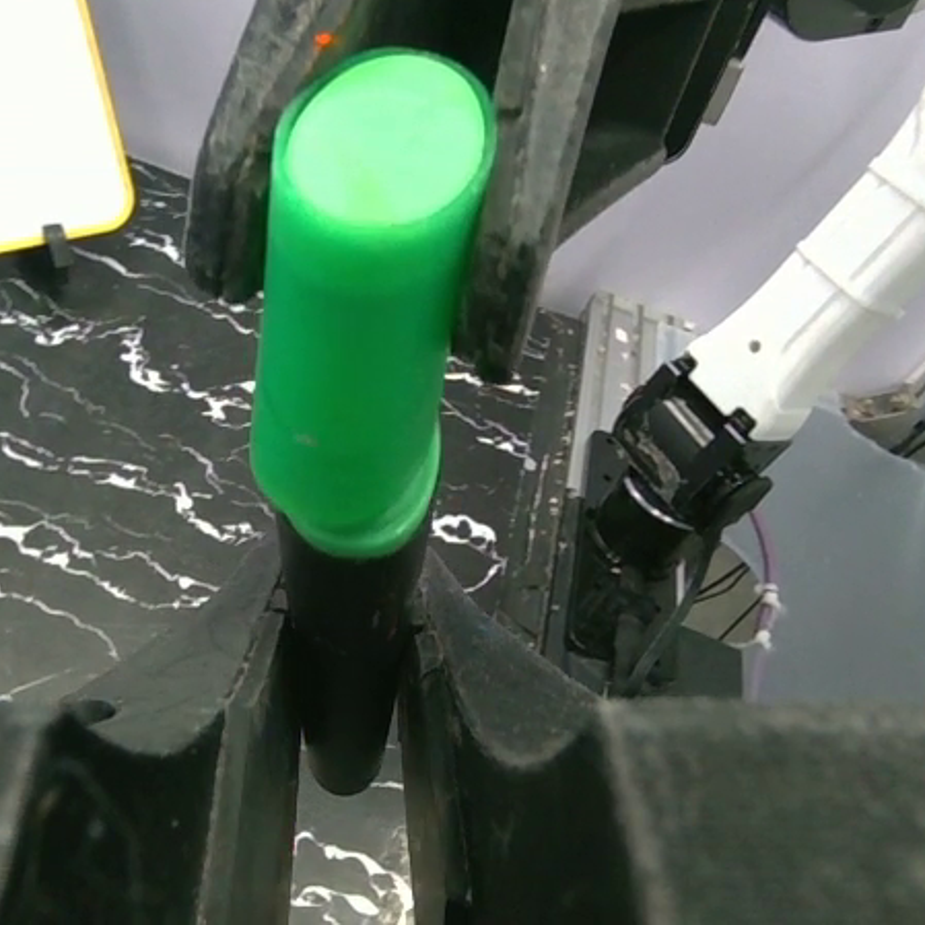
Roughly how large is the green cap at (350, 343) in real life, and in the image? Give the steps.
Actual size ≈ 4.3 cm
Edges: (315, 545), (402, 52)
Apparent size = √((402 − 315)² + (545 − 52)²) = 501 px
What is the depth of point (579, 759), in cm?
4.0
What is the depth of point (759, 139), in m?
0.69
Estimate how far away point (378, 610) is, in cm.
9.6
